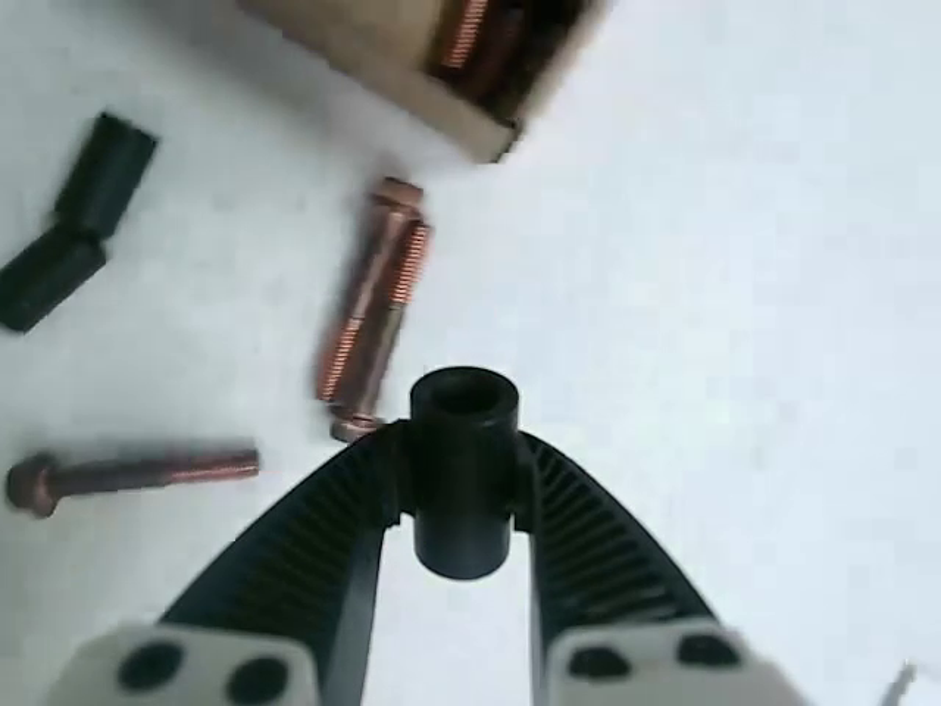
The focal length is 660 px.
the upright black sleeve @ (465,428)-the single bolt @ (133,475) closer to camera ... upright black sleeve
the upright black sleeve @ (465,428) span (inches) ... 1.7
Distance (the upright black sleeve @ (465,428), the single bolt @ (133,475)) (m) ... 0.140
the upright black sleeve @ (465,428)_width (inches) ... 0.9
